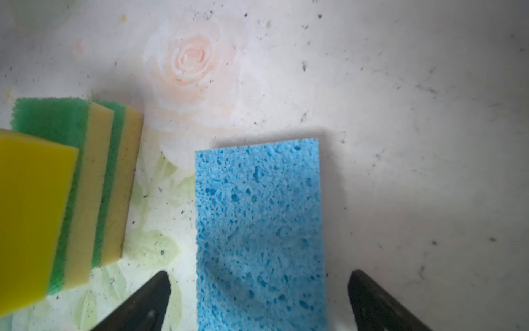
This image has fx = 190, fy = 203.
Operator: Which side of the blue sponge located at (x=261, y=284), left or right as the camera sees it, would you poke so that it slides closer to the yellow sponge located at (x=46, y=163)?
Robot: Right.
Operator: If a tracker's offset is estimated x minus true x (rightward positive), and it put the estimate on the yellow sponge located at (x=46, y=163) when the truth was the blue sponge located at (x=261, y=284), is the offset negative or positive?
Robot: Negative.
